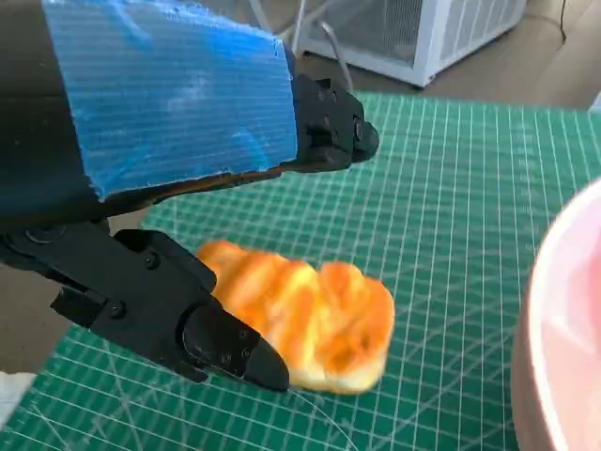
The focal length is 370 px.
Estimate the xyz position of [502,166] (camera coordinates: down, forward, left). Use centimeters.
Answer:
(-4.4, 26.5, -14.7)

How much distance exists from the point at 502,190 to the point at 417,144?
0.072 meters

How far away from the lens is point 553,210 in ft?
0.780

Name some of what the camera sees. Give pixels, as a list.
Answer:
- bread [314,314]

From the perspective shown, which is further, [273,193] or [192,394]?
[273,193]

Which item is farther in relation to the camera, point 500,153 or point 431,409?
point 500,153

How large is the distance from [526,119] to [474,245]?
5.41 inches

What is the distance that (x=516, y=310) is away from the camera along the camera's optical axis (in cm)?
20.0

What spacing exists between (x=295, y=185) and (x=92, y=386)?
0.179m

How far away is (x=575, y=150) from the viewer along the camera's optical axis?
0.876 ft

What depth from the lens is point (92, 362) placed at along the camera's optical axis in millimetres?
209

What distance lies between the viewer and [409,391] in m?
0.182

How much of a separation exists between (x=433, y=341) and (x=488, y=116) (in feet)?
0.660

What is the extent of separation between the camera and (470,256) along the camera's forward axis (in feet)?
0.735

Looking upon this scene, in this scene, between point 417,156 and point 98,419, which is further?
point 417,156

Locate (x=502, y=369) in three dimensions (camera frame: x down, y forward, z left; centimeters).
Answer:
(7.1, 18.3, -10.2)

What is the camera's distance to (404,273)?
22.1cm

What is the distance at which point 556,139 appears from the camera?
27.6 centimetres
